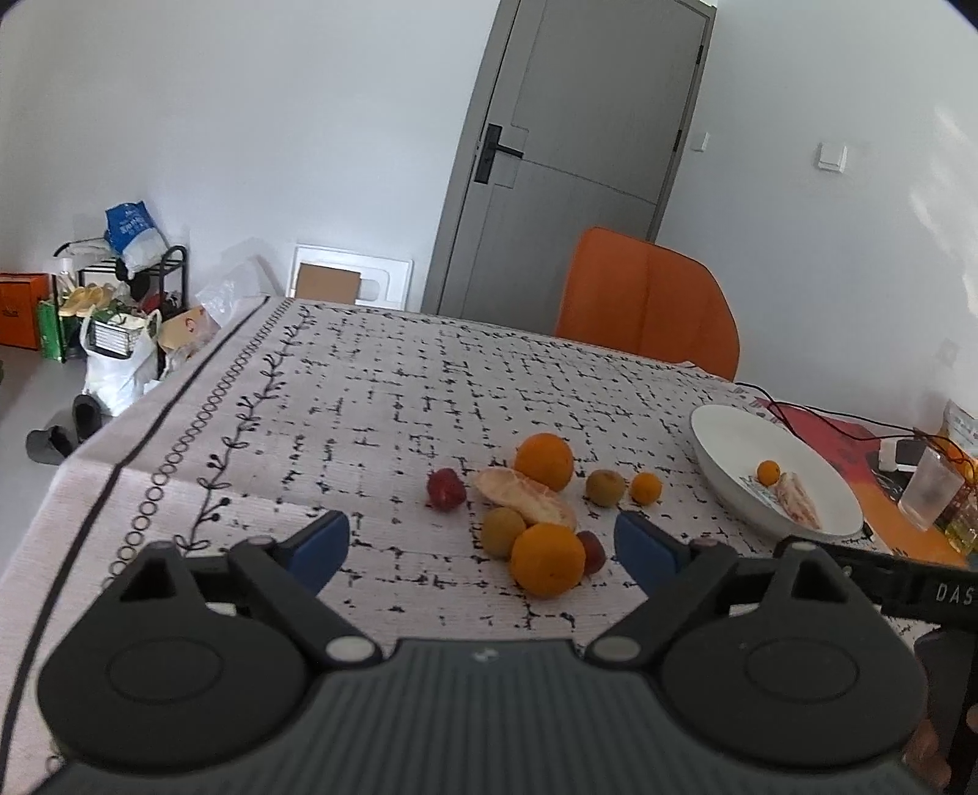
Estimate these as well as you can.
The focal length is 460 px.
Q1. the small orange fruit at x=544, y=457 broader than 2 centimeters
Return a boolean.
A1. true

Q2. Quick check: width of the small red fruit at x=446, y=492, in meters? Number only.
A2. 0.022

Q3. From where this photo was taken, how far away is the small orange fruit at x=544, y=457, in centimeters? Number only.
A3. 28.9

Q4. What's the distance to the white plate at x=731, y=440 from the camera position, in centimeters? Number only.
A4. 42.5

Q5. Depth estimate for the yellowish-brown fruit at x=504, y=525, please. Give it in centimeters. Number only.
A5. 24.2

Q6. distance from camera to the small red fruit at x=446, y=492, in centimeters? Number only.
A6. 26.2

